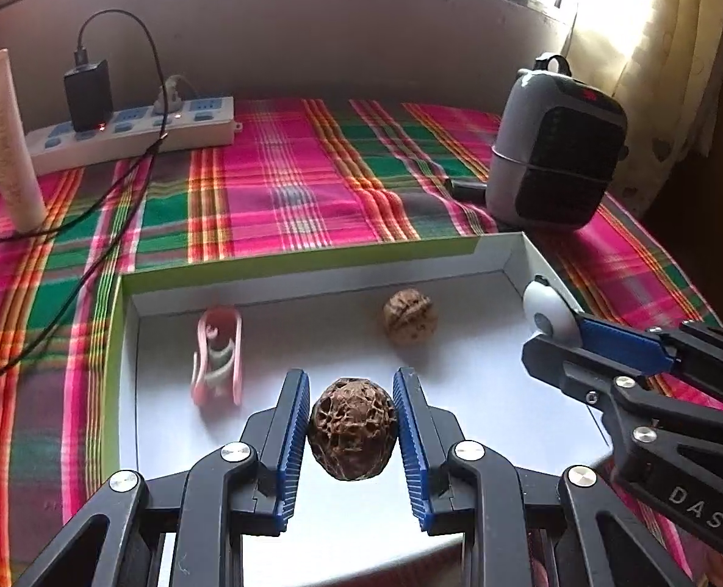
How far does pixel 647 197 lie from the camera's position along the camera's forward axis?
69.4cm

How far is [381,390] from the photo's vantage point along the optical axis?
0.109 meters

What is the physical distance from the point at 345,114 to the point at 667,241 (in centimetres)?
92.1

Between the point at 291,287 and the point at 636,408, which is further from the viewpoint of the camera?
the point at 291,287

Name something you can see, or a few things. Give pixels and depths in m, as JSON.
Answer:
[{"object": "pink clip", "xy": [218, 357], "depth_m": 0.159}]

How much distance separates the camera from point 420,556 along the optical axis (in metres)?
0.128

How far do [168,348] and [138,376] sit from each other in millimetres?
22

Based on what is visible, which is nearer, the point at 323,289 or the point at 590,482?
the point at 590,482

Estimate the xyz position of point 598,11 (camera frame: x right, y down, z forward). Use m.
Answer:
(0.434, -0.502, 0.430)

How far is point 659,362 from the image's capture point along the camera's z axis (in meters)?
0.122

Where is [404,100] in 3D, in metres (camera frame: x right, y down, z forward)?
(0.067, -0.295, 0.522)

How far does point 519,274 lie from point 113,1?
1.744 feet

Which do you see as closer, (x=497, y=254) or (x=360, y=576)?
(x=360, y=576)

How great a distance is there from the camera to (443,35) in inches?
18.26

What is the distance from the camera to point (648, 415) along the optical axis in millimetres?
90

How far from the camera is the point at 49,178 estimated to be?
0.259 metres

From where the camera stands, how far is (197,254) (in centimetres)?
22.1

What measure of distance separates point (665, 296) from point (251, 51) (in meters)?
0.556
